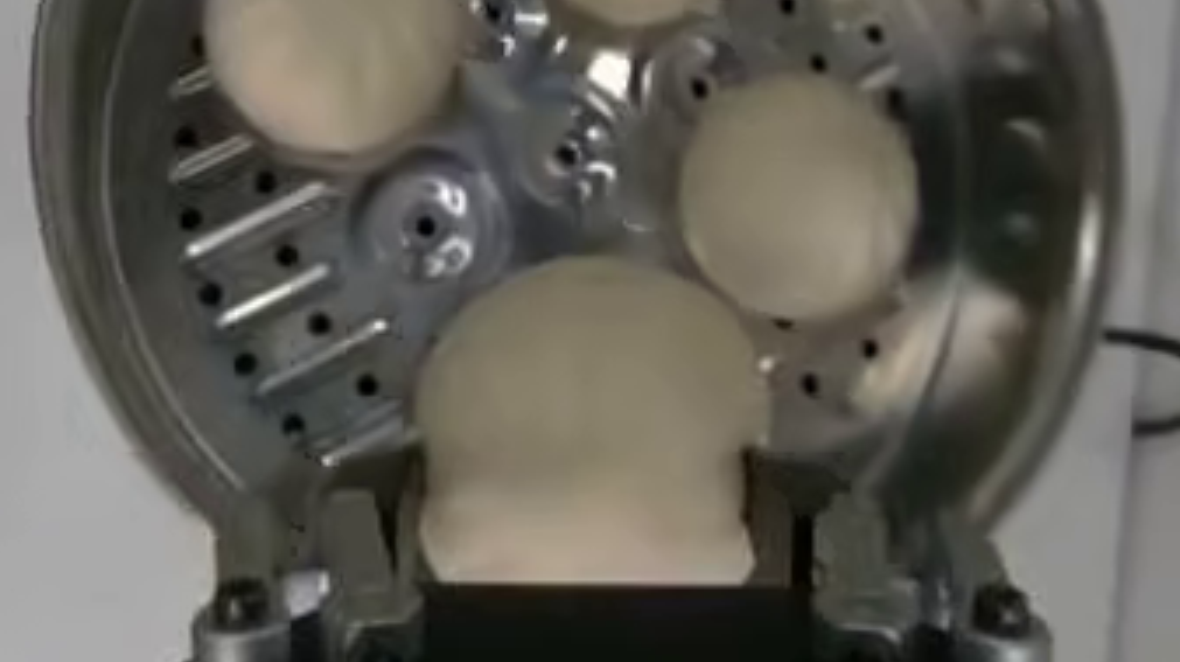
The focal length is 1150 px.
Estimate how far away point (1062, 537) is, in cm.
53.1
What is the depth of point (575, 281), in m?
0.245
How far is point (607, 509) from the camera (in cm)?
22.7
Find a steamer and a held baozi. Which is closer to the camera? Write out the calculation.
Steamer: pixel (99, 82), depth ~ 31.1 cm
Held baozi: pixel (586, 415), depth ~ 23.1 cm
Comparison: 23.1 < 31.1
Closer to the camera: held baozi
